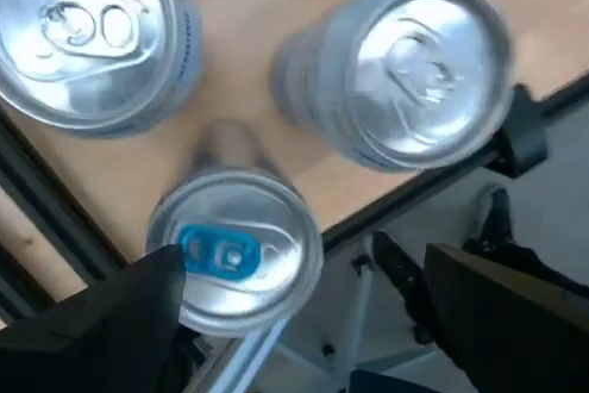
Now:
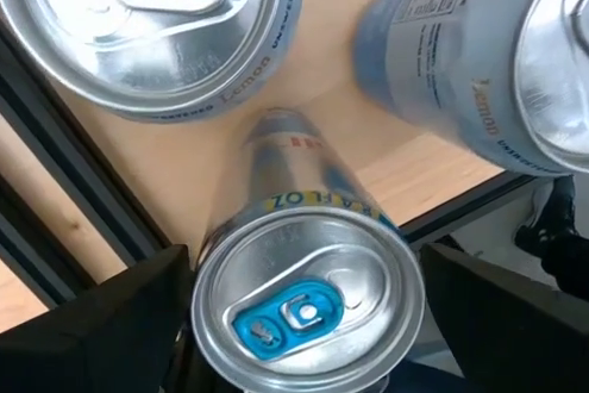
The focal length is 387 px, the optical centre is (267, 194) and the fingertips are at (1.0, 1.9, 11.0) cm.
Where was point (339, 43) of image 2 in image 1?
[260, 77]
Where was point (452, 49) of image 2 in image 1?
[314, 81]
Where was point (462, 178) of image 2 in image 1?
[372, 187]
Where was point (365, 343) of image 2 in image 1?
[273, 295]
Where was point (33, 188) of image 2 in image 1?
out of view
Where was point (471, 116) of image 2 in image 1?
[332, 129]
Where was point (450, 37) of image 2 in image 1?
[312, 72]
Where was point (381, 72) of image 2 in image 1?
[287, 99]
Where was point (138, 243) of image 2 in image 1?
[91, 256]
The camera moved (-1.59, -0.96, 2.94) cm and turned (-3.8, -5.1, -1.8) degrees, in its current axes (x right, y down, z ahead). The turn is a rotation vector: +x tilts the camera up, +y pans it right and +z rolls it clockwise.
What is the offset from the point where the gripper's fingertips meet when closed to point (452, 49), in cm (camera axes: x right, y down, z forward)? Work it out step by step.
Match in image 1: (314, 81)
Lens distortion: small
With the camera's turn undone = (314, 81) rotated by (3.8, 5.1, 1.8) degrees = (355, 53)
Parallax in x = 355 - 452 = -97 px
Pixels from centre = 355 - 267 = 88 px
Depth = (focal length * move right - pixels from centre * move ahead) / parallax = (387 * (-1.59) - 88 * 2.94) / (-97) = (-615.33 - 258.72) / (-97) = -874.05 / (-97) = 9.0 cm
Right of the camera = (x - centre x) * depth / focal length = (452 - 267) * 9.0 / 387 = 4.3 cm
Down from the camera = (y - centre y) * depth / focal length = (49 - 194) * 9.0 / 387 = -3.4 cm
Offset = (right, down, depth) - fingertips = (4.3, -3.4, 9.0) - (1.0, 1.9, 11.0) = (3.3, -5.3, -2.0) cm
Would closing now pinch that exact spot? no
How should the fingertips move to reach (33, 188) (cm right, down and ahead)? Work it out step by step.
Match in image 1: out of view, so can't triangulate
Depth ~ 21.1 cm
Right of the camera = (x - centre x) * depth / focal length = (33 - 267) * 21.1 / 387 = -12.8 cm
Down from the camera = (y - centre y) * depth / focal length = (188 - 194) * 21.1 / 387 = -0.3 cm
Offset = (right, down, depth) - fingertips = (-12.8, -0.3, 21.1) - (1.0, 1.9, 11.0) = (-13.8, -2.2, 10.1) cm
Would closing now pinch that exact spot? no
